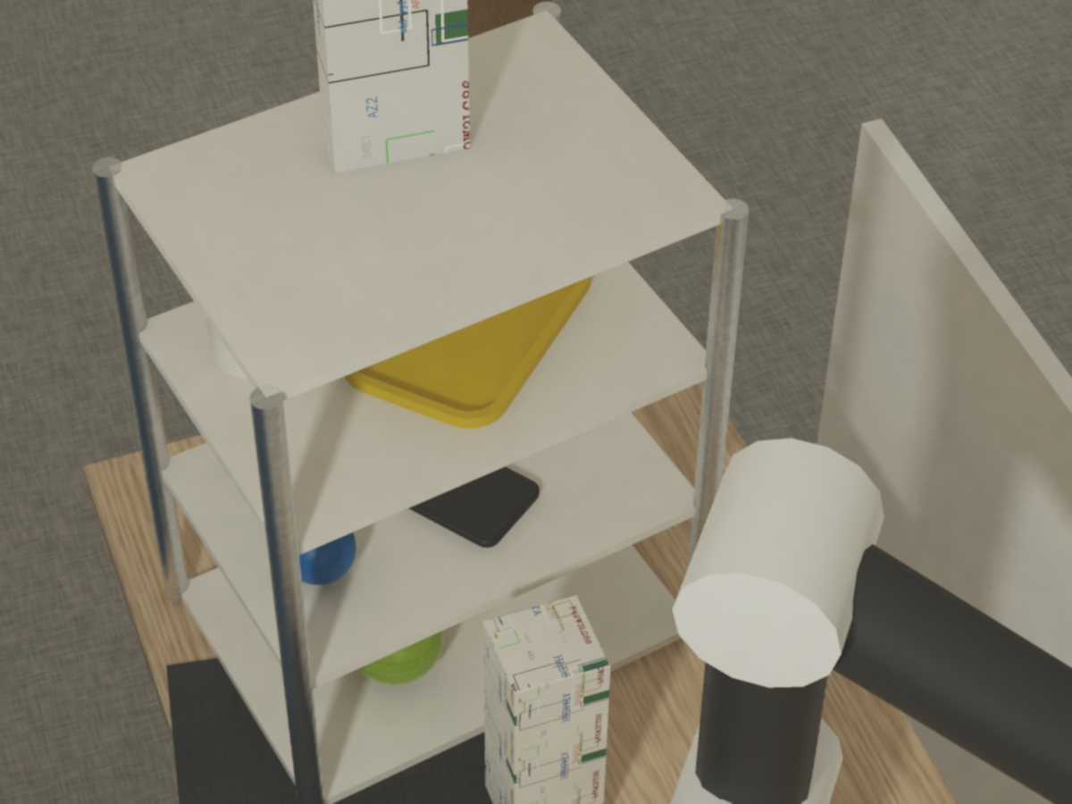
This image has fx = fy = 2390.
Query: What distance is the box near (545, 707) from the camera at?
Result: I'd estimate 1.70 meters.
Query: For the spot at (293, 355) and the spot at (588, 592), which is farther from the camera?
Result: The spot at (588, 592) is further.
Query: Distance of the spot at (959, 727) from the lens?
Result: Looks like 1.50 meters.
Query: Give me the range from the camera to the spot at (301, 735).
Result: The spot at (301, 735) sits about 1.76 meters away.
Query: How much distance lies between the spot at (293, 355) and the box near (545, 707), point to point?
Result: Straight line: 0.34 meters.
